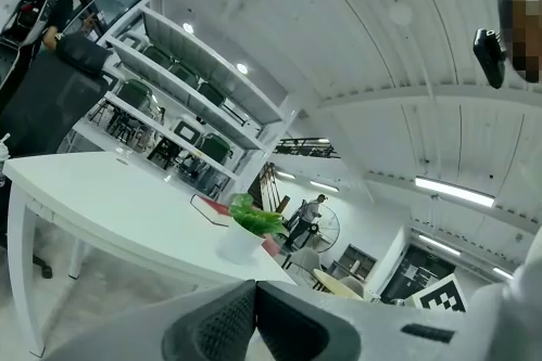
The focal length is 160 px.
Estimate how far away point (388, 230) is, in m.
3.349
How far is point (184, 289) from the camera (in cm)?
113.9
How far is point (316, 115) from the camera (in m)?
2.377
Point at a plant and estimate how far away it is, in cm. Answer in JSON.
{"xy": [253, 217], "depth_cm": 40.6}
